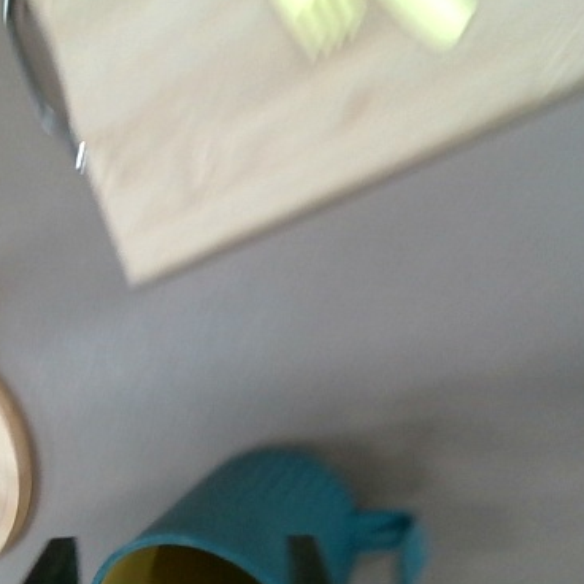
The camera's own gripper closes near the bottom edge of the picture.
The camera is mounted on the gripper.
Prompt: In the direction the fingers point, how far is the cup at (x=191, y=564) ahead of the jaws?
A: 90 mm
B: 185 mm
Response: A

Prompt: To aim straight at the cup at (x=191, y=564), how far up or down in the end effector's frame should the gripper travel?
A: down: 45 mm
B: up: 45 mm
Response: A

